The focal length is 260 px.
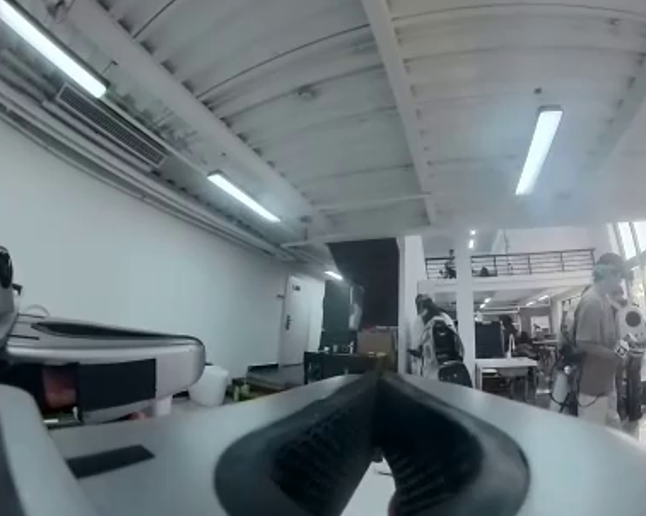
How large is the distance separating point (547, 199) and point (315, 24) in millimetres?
3396

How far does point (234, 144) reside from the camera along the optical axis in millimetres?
2433

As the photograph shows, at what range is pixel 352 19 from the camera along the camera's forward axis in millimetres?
1235

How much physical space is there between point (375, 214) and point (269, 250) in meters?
2.079

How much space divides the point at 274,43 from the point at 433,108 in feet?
4.289

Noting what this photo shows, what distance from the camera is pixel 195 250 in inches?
151.54

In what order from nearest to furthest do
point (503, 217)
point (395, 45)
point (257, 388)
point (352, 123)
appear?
point (395, 45) → point (352, 123) → point (503, 217) → point (257, 388)

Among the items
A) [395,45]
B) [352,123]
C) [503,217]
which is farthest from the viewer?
[503,217]

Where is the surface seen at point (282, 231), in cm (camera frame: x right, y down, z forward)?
(-70.6, -45.6, 455.6)

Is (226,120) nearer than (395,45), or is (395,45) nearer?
(395,45)

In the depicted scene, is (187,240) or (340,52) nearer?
(340,52)

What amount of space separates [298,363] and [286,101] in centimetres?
538.3

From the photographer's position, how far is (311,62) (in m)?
1.591

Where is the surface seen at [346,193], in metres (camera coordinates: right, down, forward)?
(0.286, -0.844, 3.330)

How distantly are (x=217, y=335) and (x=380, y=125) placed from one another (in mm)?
3836

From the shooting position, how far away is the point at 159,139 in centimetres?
222.4

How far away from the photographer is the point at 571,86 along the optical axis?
1.121 meters

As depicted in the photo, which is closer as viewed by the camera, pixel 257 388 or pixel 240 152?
pixel 240 152

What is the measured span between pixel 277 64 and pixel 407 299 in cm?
351.4

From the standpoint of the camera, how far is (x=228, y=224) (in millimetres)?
3835

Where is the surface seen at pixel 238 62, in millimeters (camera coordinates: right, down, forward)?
(-695, -1423, 1651)

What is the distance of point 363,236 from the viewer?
3.995 m

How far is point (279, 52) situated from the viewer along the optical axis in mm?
1542
